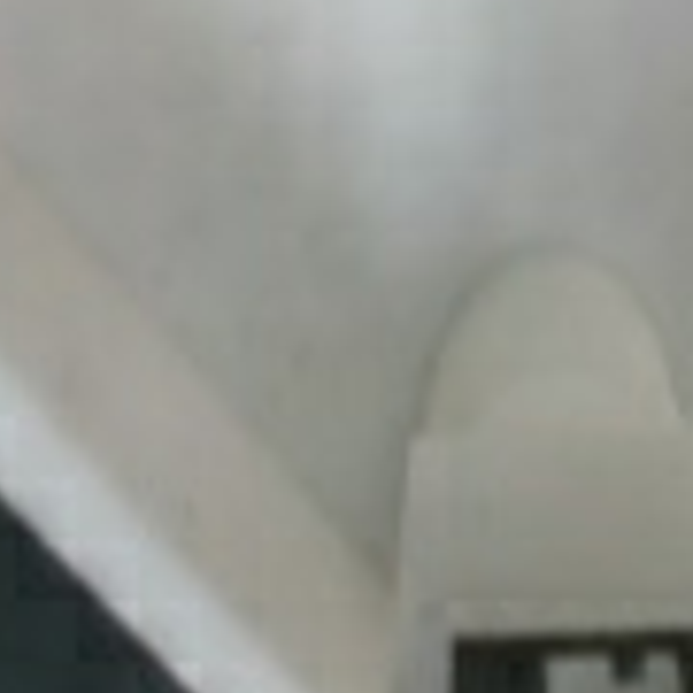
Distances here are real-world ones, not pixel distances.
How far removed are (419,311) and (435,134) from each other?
1.3 cm

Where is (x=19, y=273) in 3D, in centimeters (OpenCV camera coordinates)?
(-3.5, -0.4, 14.0)

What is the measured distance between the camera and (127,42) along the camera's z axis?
5.81 inches

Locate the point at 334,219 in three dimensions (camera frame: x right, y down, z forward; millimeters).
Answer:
(-1, -9, 150)

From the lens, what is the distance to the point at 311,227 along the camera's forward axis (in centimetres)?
15.0

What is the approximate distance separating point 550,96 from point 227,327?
4.3 centimetres

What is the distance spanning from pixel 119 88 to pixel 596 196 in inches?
2.25

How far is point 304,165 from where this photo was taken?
5.85 inches

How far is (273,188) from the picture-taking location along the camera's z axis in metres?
0.150

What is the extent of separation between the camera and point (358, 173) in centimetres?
14.8

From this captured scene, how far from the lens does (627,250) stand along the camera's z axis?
0.482 ft

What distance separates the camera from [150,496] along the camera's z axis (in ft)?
0.439

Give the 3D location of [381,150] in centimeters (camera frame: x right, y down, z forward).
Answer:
(0.4, -1.3, 14.7)

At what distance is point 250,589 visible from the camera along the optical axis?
13.7 centimetres

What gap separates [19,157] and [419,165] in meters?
0.047

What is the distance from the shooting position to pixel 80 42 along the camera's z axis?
0.148 m

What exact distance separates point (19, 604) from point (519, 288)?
69 mm
